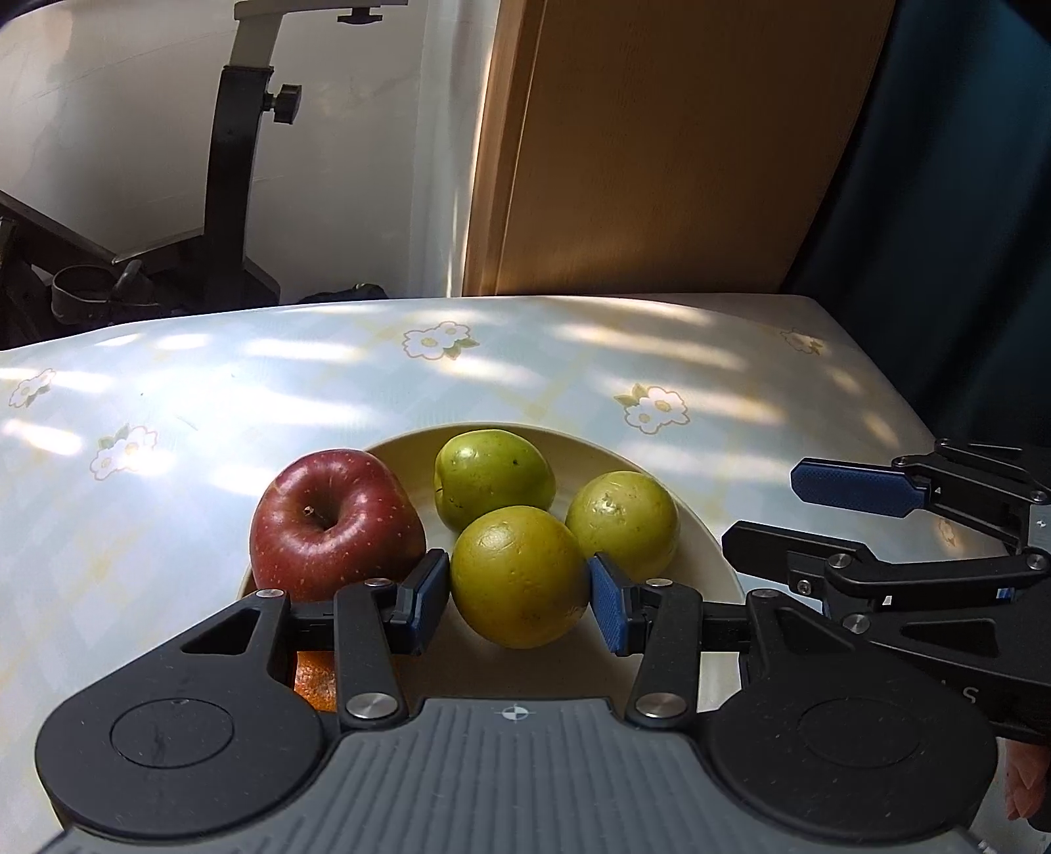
> Taking the camera as the origin, where is the red apple? Express it as x, y, z in centimetres along x right, y down, z forward.
(-5.8, 2.5, 14.6)
